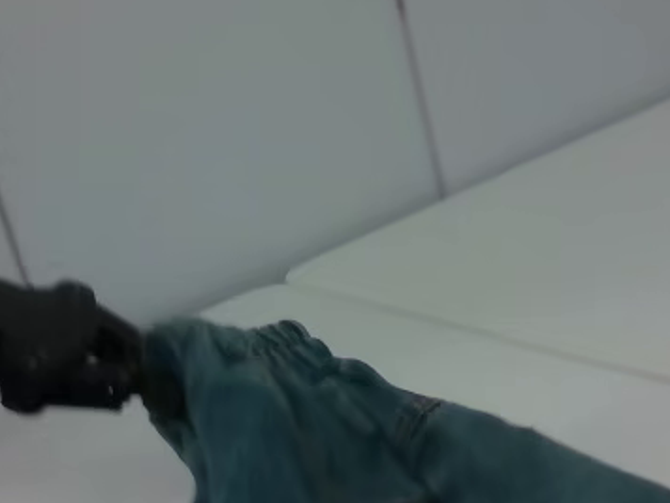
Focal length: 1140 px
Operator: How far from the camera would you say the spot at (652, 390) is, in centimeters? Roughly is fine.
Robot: 58
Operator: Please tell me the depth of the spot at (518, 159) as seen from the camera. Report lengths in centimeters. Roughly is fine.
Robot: 103
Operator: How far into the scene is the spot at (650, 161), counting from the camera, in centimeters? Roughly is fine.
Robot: 95
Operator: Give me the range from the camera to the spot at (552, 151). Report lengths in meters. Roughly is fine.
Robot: 1.05
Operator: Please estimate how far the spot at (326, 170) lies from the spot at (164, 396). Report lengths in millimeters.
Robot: 448
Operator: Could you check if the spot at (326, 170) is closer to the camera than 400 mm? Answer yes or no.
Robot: no
